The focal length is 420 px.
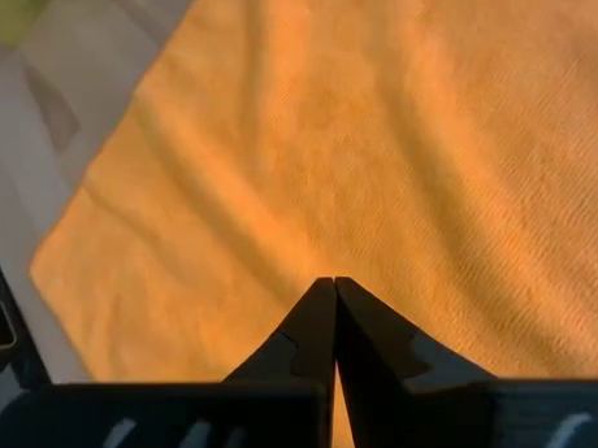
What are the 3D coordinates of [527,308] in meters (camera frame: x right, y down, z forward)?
(0.091, 0.034, 0.167)

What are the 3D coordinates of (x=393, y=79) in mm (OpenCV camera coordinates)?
(46, -71, 206)

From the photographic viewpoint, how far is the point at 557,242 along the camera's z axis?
0.166 meters

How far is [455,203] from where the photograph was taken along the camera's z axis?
0.185 m

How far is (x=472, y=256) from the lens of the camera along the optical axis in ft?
0.585

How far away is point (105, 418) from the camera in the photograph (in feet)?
0.114

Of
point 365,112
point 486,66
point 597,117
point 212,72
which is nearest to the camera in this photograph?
point 597,117

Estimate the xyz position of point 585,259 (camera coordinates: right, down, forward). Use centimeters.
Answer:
(11.0, 1.3, 16.0)

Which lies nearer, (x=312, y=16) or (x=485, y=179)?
(x=485, y=179)

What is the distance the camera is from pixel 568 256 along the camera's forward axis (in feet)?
0.536

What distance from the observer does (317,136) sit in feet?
0.722

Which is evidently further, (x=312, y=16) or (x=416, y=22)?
(x=312, y=16)

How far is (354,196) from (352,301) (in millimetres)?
123

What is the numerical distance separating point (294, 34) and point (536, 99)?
0.131m

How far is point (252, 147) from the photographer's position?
0.237m

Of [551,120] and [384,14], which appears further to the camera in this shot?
[384,14]

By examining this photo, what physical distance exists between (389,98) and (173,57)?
0.503ft

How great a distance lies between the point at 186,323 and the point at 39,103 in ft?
0.770

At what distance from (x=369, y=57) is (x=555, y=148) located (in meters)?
0.097

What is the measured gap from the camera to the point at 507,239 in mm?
174

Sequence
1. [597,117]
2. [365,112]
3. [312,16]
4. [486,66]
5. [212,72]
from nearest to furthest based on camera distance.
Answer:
[597,117] → [486,66] → [365,112] → [312,16] → [212,72]

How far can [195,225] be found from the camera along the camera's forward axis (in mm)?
248

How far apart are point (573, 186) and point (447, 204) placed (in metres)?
0.048
